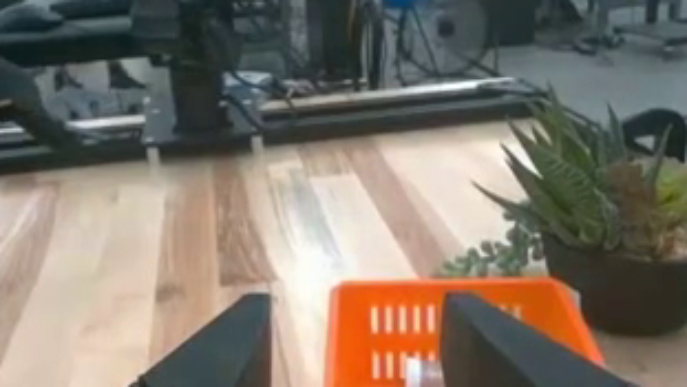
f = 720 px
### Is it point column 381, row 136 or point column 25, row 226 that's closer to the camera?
point column 25, row 226

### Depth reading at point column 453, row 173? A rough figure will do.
66 cm

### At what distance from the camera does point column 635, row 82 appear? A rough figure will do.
342 cm

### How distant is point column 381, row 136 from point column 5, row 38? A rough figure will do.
77 cm

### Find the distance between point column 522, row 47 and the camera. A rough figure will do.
367 cm

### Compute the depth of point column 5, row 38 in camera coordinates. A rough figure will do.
118 cm

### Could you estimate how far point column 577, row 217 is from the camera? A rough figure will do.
38 cm

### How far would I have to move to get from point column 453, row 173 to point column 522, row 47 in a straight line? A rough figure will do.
319 cm

